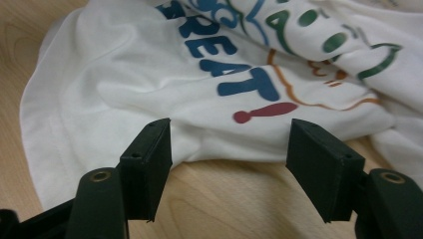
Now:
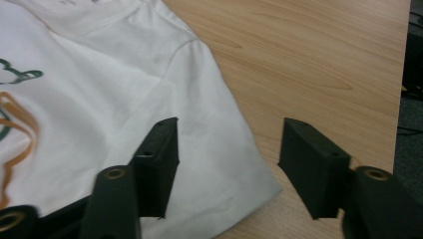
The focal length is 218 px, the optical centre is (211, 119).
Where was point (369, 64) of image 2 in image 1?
out of view
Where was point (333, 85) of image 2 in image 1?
out of view
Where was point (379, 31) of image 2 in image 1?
out of view
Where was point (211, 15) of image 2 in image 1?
out of view
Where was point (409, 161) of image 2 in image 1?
out of view
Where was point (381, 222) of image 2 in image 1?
on the gripper
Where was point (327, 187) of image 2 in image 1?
on the gripper
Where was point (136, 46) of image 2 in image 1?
out of view
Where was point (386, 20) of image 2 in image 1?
out of view
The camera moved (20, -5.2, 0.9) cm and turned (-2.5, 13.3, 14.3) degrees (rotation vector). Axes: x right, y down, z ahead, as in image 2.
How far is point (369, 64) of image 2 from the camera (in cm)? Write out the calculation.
In image 1: out of view, so can't triangulate
Depth: about 19.1 cm
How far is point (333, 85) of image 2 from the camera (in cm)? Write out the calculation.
In image 1: out of view, so can't triangulate
Depth: about 18.0 cm
